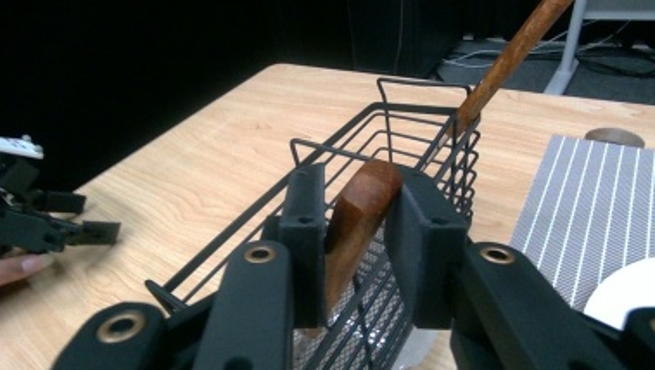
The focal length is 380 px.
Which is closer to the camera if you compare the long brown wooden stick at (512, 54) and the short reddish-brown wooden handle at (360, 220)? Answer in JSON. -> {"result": "short reddish-brown wooden handle"}
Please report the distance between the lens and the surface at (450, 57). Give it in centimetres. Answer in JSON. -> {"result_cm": 202.7}
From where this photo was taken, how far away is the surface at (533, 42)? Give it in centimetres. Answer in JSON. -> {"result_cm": 20.3}
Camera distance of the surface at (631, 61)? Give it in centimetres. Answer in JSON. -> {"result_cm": 171.5}
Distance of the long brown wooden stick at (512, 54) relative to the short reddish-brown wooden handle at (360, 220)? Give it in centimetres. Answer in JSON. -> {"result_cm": 17.2}
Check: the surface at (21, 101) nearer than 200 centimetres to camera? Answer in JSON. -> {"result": true}
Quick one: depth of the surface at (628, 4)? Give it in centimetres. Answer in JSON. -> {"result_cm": 141.9}
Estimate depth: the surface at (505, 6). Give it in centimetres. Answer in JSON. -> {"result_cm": 194.7}
